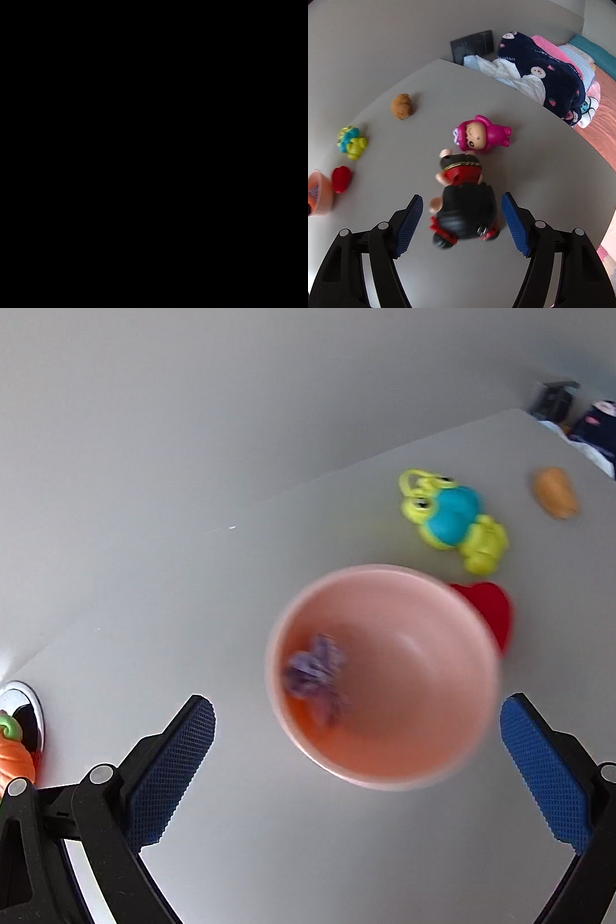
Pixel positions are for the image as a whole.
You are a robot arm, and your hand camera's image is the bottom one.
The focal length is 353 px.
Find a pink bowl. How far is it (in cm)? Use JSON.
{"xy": [413, 657], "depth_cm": 16.4}
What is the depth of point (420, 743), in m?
0.14
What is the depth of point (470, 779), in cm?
15.4
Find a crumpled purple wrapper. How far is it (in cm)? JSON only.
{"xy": [319, 671], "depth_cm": 14.1}
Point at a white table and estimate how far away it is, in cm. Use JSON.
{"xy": [301, 862], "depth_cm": 12.6}
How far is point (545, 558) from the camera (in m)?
0.23
